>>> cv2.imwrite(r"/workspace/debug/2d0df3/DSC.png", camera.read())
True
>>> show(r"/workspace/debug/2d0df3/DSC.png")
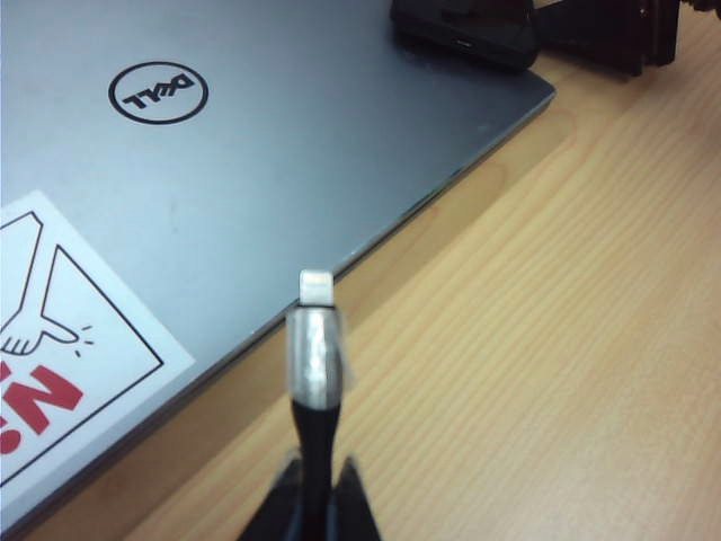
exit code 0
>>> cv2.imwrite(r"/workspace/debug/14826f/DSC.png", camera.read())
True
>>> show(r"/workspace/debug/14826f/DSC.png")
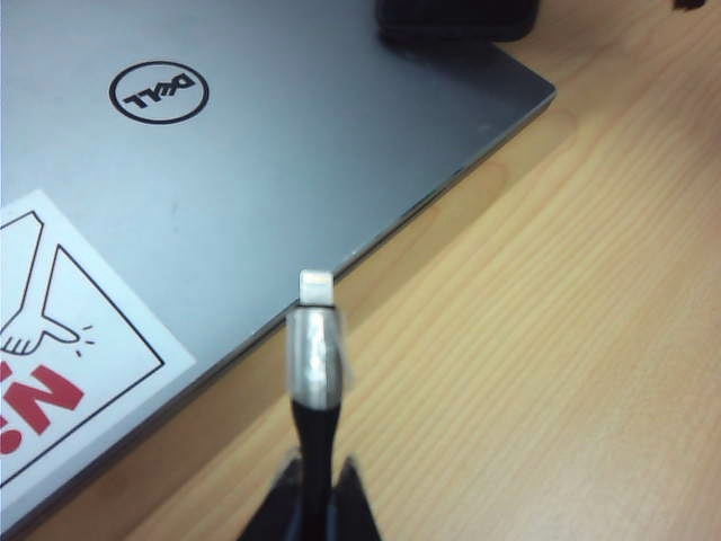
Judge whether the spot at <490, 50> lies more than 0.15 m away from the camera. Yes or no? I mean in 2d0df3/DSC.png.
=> Yes
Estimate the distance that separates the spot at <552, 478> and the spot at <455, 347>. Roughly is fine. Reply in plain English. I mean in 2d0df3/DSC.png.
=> The 3D distance between the spot at <552, 478> and the spot at <455, 347> comes to 0.06 m.
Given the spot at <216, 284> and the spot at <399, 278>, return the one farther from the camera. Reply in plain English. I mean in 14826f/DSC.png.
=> Comparing how far the spot at <216, 284> and the spot at <399, 278> are from the camera, the farther is the spot at <399, 278>.
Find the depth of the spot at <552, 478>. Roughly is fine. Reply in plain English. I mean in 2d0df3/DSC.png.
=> Relative to the camera, the spot at <552, 478> sits at a depth of 0.18 m.
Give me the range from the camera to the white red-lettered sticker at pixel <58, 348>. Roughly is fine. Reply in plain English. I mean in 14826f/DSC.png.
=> The range from the camera to the white red-lettered sticker at pixel <58, 348> is 0.16 m.
